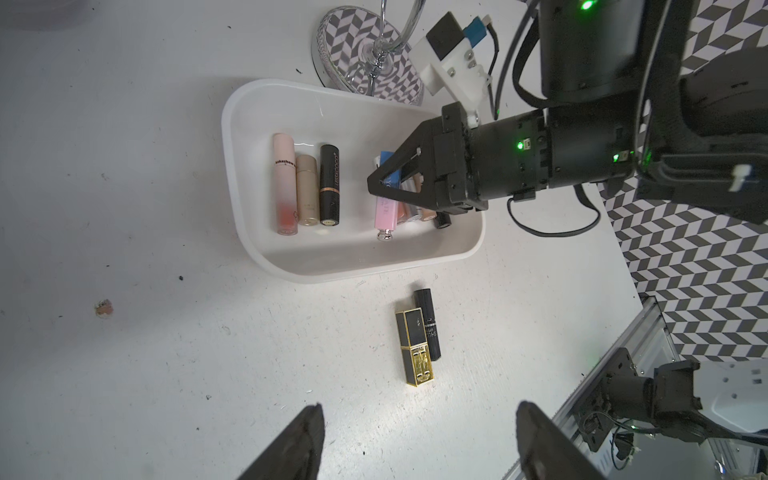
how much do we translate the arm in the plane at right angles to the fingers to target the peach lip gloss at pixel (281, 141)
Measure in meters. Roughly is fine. Left by 0.13 m; up by 0.06 m.
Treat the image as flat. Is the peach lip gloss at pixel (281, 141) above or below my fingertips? Above.
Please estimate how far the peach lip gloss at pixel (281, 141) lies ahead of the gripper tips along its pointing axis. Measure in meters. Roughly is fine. 0.23 m.
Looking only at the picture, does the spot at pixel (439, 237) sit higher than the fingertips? Yes.
